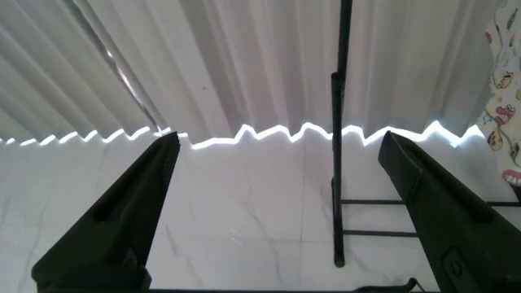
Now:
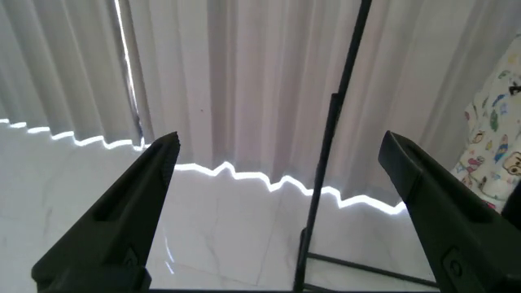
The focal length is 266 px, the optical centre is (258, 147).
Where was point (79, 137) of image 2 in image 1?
[103, 135]
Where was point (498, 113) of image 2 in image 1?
out of view
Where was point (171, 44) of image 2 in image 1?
[149, 28]
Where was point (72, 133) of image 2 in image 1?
[96, 132]
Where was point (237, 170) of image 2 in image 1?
[257, 131]
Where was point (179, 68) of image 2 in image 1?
[167, 51]
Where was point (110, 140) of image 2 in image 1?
[130, 132]
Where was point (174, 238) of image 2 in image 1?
[218, 212]
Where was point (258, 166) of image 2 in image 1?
[276, 120]
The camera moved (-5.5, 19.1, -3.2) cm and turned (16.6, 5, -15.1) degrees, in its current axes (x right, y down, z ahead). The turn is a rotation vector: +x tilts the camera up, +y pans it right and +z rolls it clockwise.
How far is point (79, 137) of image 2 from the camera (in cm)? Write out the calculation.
In image 1: (103, 135)
Lens distortion: small
With the camera's turn undone = (103, 135) rotated by (-16.6, -5, 15.1) degrees = (68, 167)
Shift in y = 167 - 137 = 30 px
Pixels from centre = 167 - 147 = 20 px
Depth = (focal length * move down - pixels from centre * move ahead) / shift = (266 * 19.1 - 20 * (-3.2)) / 30 = (5080.6 - (-64)) / 30 = 5144.6 / 30 = 171.5 cm
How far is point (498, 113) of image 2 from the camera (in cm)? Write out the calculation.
In image 1: out of view, so can't triangulate
Estimated depth ≈ 59.2 cm
